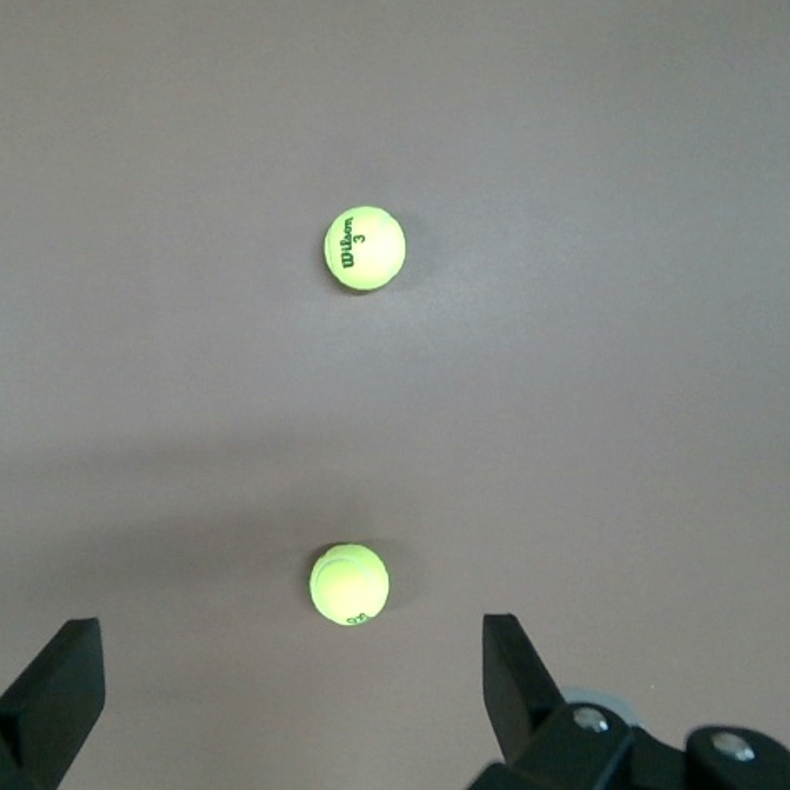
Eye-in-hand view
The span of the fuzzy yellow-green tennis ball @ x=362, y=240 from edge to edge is 6.5 cm.
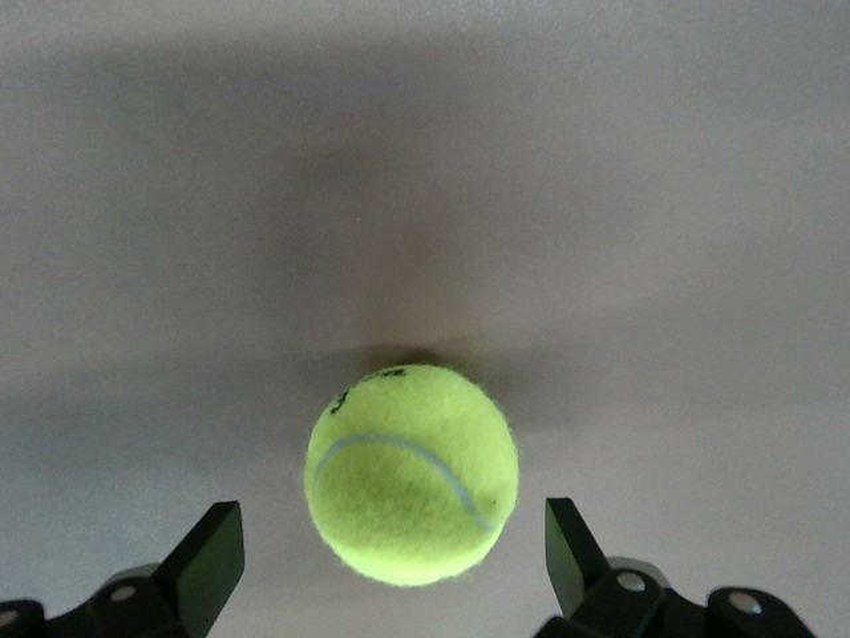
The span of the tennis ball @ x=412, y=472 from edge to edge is 6.8 cm.
